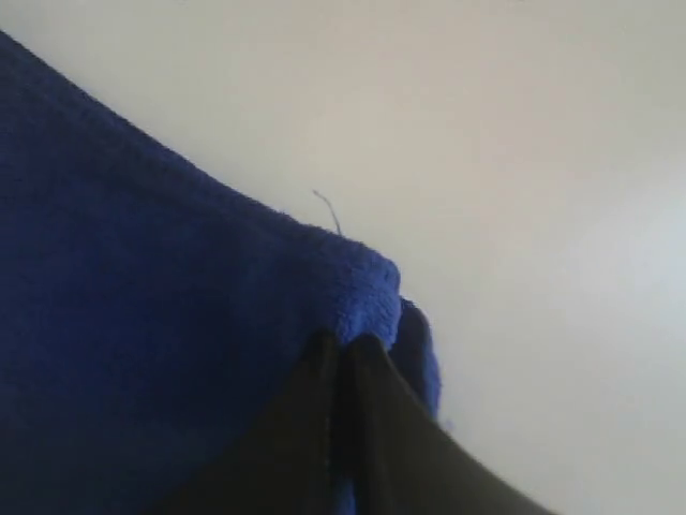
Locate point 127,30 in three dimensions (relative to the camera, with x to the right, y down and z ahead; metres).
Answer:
(-0.071, -0.068, 0.177)

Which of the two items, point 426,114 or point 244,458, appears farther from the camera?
point 426,114

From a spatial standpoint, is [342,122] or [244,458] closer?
[244,458]

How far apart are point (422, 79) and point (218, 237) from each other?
93 millimetres

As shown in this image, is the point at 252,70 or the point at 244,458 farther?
the point at 252,70

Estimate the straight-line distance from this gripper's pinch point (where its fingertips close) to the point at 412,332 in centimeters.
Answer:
5.1

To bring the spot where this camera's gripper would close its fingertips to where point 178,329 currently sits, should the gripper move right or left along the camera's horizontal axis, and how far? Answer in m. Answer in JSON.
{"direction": "left", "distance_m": 0.045}

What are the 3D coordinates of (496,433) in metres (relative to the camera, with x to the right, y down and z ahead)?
(0.048, 0.062, 0.165)

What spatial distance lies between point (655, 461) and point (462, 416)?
65mm

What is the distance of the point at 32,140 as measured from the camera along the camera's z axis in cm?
15.8

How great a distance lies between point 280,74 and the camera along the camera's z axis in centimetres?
18.2

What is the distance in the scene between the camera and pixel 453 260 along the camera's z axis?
176mm

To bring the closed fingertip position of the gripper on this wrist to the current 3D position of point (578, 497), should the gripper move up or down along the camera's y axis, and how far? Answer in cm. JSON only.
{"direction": "down", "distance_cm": 4.9}

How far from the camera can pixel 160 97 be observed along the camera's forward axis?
174 millimetres

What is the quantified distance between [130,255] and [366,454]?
105 mm

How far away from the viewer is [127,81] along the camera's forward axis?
0.570 ft

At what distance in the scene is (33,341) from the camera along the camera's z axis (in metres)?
0.145

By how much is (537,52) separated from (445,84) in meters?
0.039

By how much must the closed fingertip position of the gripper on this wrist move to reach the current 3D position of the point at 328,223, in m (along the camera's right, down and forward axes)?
(-0.004, -0.036, 0.053)

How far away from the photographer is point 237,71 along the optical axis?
0.180m

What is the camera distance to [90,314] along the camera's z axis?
14.8 centimetres

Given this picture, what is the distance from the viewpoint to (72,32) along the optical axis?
17.4cm

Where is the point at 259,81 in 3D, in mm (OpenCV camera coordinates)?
(-28, -52, 180)

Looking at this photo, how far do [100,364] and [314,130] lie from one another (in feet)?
0.317

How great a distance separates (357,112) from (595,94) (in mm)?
90
